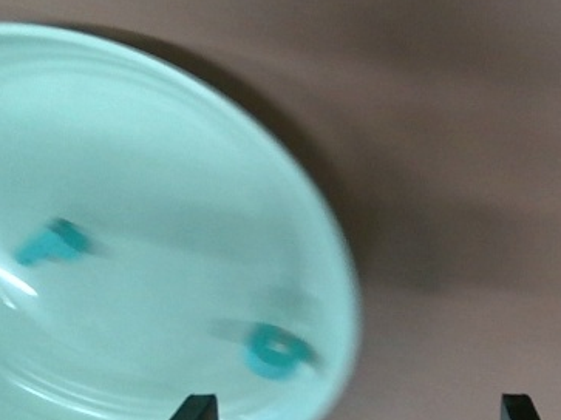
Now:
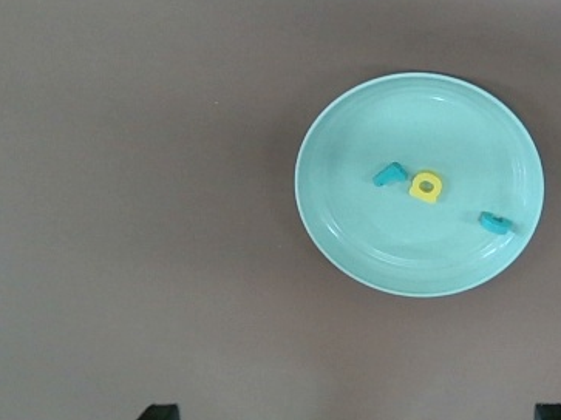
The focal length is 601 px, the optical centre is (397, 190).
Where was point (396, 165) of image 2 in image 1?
[62, 224]
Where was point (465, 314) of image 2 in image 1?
out of view
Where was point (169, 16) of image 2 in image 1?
out of view
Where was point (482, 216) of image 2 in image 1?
[253, 331]
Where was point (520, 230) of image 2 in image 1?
[319, 363]
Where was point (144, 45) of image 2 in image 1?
out of view
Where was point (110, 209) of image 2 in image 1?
out of view
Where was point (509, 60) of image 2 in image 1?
[278, 10]
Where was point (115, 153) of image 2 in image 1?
out of view
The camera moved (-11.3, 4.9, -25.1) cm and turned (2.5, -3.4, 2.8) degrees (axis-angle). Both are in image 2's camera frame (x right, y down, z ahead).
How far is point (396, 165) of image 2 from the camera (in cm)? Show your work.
Match in image 1: (62, 224)
Lens distortion: small
Corrected for the turn = (62, 224) rotated by (-2.5, 3.4, -2.8) degrees = (109, 264)
Disparity in x = 109 − 396 = -287 px
Pixels from centre = 109 − 397 = -288 px
Depth = (focal length × move right − pixels from centre × move ahead) / disparity = (601 × (-11.3) − (-288) × (-25.1)) / (-287) = (-6791.3 − 7228.8) / (-287) = -14020.1 / (-287) = 48.9 cm
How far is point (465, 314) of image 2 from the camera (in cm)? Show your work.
Match in image 1: out of view, so can't triangulate
Estimated depth ≈ 55.1 cm
